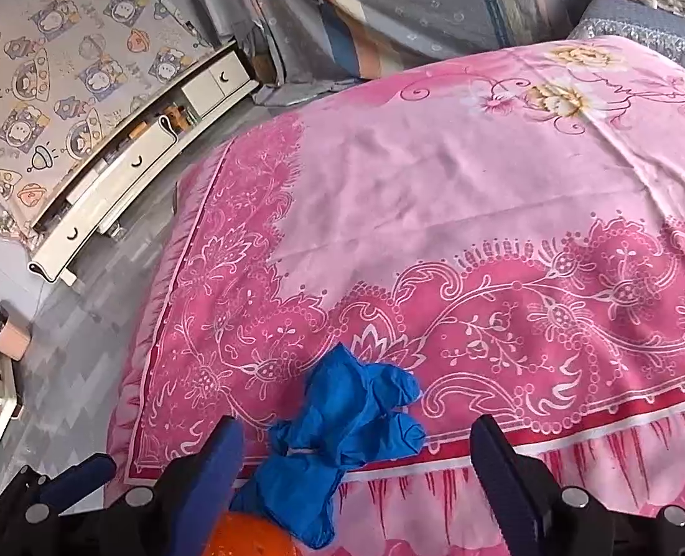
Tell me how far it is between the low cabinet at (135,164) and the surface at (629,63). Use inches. 93.7 inches
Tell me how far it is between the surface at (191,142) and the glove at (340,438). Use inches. 100.0 inches
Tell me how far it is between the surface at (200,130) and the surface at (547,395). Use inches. 101.0 inches
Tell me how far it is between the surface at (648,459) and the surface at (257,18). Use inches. 102.2 inches
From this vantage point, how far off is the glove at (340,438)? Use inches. 6.8 inches
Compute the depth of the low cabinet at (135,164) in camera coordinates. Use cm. 201.9 centimeters
